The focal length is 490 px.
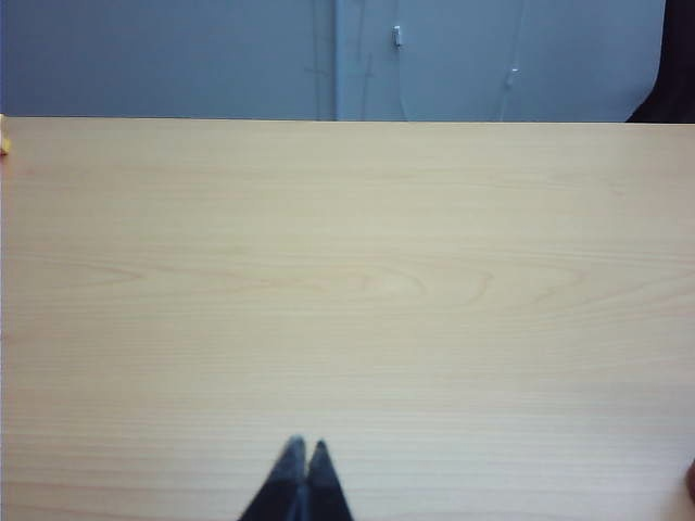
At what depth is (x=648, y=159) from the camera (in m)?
0.595

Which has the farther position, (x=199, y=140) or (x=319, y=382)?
(x=199, y=140)

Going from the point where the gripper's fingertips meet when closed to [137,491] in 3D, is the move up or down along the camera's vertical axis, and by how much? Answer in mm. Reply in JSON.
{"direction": "down", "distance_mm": 73}

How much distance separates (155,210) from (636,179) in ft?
1.667

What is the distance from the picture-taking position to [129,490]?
23.9 cm

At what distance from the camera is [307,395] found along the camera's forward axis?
0.288 metres

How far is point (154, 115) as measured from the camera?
1965 millimetres

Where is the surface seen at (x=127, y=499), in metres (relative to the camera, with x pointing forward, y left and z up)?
(0.235, 0.109, -0.113)

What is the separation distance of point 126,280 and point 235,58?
1.685 metres

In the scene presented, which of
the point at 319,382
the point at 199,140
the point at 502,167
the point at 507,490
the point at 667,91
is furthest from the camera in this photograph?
the point at 667,91

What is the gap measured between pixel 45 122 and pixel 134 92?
135.4 cm

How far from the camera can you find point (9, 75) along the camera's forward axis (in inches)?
72.36

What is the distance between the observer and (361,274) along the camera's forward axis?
1.284 feet

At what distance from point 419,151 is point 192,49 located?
1.535 m

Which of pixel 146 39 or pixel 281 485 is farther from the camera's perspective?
pixel 146 39

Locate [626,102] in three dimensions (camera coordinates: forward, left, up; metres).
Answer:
(1.941, -1.055, 0.625)

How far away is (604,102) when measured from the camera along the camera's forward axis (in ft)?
6.374

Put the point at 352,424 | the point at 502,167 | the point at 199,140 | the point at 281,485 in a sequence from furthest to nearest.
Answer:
the point at 199,140 > the point at 502,167 > the point at 352,424 > the point at 281,485

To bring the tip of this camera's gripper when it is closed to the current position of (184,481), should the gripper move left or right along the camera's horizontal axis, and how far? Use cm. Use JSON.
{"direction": "left", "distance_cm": 7.5}

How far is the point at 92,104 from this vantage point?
192.0 cm

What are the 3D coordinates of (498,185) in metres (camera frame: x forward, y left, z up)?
(0.531, -0.153, 0.083)

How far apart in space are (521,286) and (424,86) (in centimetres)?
170.0

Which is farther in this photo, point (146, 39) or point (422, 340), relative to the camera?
point (146, 39)

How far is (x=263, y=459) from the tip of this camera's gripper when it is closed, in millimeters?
174

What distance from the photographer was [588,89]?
191.7cm

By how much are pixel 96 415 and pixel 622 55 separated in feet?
6.964

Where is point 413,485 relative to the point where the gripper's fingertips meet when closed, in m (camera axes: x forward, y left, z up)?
(0.146, -0.037, -0.071)
